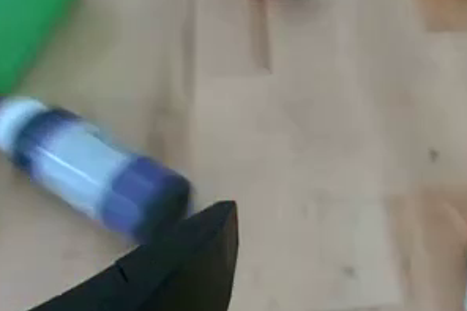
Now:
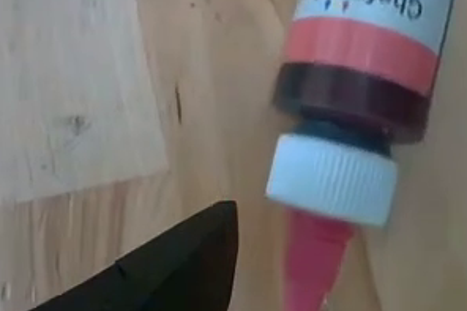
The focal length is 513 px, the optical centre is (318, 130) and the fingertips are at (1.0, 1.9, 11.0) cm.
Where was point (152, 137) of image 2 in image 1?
[393, 282]
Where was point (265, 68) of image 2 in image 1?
[458, 245]
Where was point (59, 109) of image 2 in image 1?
[340, 263]
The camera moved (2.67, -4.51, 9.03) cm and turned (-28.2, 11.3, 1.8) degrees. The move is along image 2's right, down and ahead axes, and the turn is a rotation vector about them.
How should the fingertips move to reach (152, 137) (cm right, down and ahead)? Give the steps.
In image 1: (393, 282)
Lens distortion: small
Corrected for the turn = (393, 282) rotated by (28.2, -11.3, -1.8) degrees = (289, 22)
Disparity in x = 289 − 152 = 137 px
Pixels from centre = 289 − 318 = -29 px
Depth = (focal length × move right − pixels from centre × move ahead) ÷ disparity = (513 × 2.67 − (-29) × 9.03) ÷ 137 = (1369.71 − (-261.87)) ÷ 137 = 1631.58 ÷ 137 = 11.9 cm
Right of the camera = (x − centre x) × depth ÷ focal length = (152 − 318) × 11.9 ÷ 513 = -3.9 cm
Down from the camera = (y − centre y) × depth ÷ focal length = (137 − 130) × 11.9 ÷ 513 = 0.2 cm
From the fingertips = (right, down, depth) − fingertips = (-3.9, 0.2, 11.9) − (1.0, 1.9, 11.0) = (-4.9, -1.7, 0.9) cm
If I closed now, would that point be between the fingertips? maybe
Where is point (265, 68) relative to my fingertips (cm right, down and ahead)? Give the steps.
In image 1: (458, 245)
Lens distortion: small
Corrected for the turn = (458, 245) rotated by (28.2, -11.3, -1.8) degrees = (352, -16)
Disparity in x = 352 − 265 = 87 px
Pixels from centre = 352 − 318 = 34 px
Depth = (focal length × move right − pixels from centre × move ahead) ÷ disparity = (513 × 2.67 − 34 × 9.03) ÷ 87 = (1369.71 − 307.02) ÷ 87 = 1062.69 ÷ 87 = 12.2 cm
Right of the camera = (x − centre x) × depth ÷ focal length = (265 − 318) × 12.2 ÷ 513 = -1.3 cm
Down from the camera = (y − centre y) × depth ÷ focal length = (68 − 130) × 12.2 ÷ 513 = -1.5 cm
From the fingertips = (right, down, depth) − fingertips = (-1.3, -1.5, 12.2) − (1.0, 1.9, 11.0) = (-2.3, -3.4, 1.2) cm
If I closed now, would that point be between the fingertips? no
